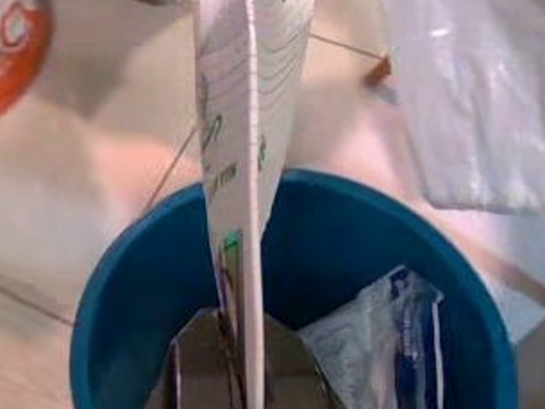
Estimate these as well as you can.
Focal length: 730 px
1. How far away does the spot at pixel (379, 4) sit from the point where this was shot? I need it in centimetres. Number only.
67.2
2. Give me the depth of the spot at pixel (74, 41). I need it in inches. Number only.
39.6
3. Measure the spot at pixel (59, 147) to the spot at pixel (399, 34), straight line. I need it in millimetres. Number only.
460
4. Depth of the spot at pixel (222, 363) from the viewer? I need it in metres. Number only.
0.083
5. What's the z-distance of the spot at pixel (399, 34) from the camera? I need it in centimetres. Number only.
67.1
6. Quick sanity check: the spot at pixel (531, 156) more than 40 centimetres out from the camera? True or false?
true
